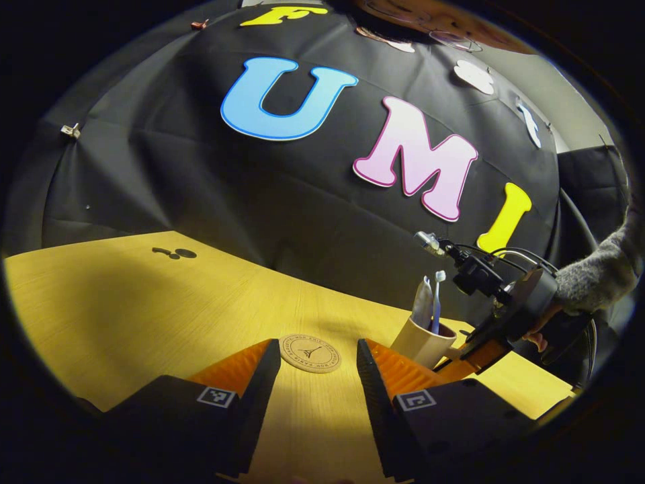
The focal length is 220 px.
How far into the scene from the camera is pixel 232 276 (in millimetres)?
411

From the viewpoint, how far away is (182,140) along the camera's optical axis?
16.81 inches

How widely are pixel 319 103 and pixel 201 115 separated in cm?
31.5

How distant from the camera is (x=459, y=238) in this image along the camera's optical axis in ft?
1.870

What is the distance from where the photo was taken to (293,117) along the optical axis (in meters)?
0.434

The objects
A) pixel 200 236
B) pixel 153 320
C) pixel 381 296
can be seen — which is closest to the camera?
pixel 153 320

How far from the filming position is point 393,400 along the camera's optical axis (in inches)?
2.54

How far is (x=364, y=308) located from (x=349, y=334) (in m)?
0.202

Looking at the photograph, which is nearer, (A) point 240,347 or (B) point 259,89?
(A) point 240,347

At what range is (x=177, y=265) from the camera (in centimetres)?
33.4

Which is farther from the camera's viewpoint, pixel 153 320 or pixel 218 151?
pixel 218 151

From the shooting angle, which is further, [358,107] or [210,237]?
[210,237]

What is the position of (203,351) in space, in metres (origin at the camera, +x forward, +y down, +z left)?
(0.165, 0.124, 0.119)

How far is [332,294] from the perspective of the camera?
0.560 metres

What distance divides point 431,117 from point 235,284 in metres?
0.700

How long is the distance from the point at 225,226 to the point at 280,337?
0.401 m

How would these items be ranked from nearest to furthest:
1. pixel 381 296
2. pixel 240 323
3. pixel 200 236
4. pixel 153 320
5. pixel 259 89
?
pixel 153 320
pixel 240 323
pixel 259 89
pixel 200 236
pixel 381 296

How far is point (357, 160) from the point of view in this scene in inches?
18.91

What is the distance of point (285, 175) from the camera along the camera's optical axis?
1.608 feet

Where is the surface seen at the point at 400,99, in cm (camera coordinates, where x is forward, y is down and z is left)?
(44.7, -45.5, -21.8)

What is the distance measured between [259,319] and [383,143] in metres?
0.511

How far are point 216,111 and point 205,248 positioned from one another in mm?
420

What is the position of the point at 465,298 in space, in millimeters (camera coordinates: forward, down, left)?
(650, 235, -532)
